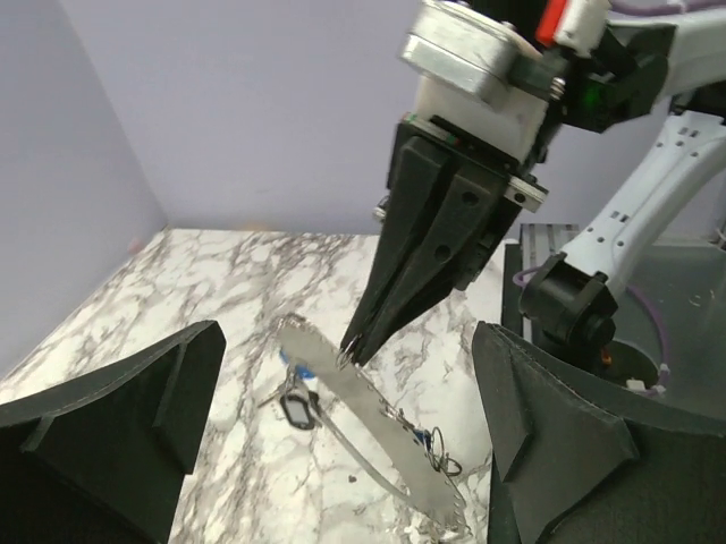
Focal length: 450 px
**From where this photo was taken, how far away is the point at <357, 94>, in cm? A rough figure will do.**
71 centimetres from the camera.

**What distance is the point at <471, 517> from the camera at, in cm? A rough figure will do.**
It's 42 centimetres away.

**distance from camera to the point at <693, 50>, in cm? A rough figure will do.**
The point at <693, 50> sits about 32 centimetres away.

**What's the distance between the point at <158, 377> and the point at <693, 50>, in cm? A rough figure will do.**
Roughly 41 centimetres.

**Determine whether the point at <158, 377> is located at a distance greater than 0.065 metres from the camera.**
Yes.

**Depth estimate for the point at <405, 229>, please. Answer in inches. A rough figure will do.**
About 9 inches from the camera.

